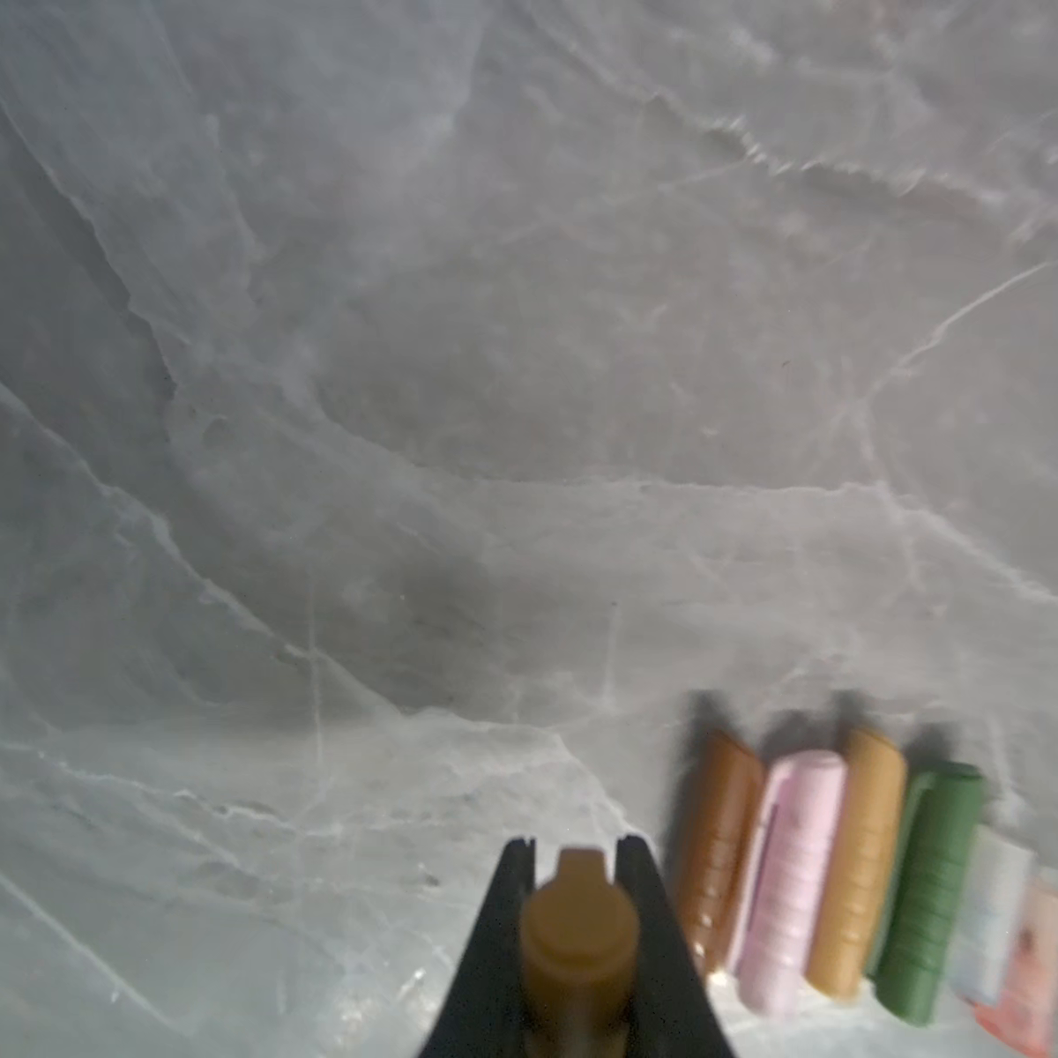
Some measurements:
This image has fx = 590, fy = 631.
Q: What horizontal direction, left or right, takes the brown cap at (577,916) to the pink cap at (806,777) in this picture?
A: right
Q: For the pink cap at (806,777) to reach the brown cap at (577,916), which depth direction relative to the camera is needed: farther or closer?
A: closer
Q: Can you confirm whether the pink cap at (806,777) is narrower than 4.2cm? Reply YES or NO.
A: YES
